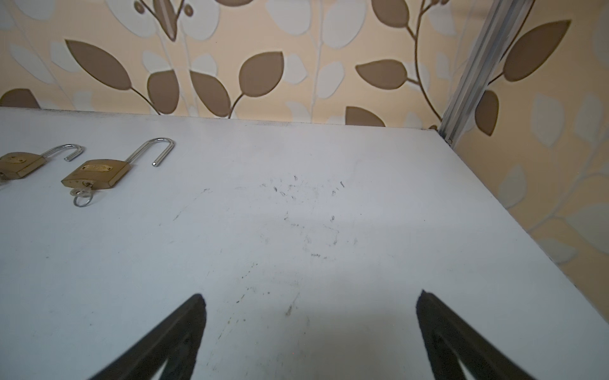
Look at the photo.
> How far away from the viewer does the small key at (x=81, y=195) sit? Report lengths in centimeters. Digits only.
27.2
> How far away from the viewer does the long-shackled padlock at (x=95, y=174) sit? Report lengths in centimeters. Digits only.
28.6
> How far away from the viewer does the spot at pixel (x=189, y=114) sit? Report lengths in centimeters. Digits only.
50.0
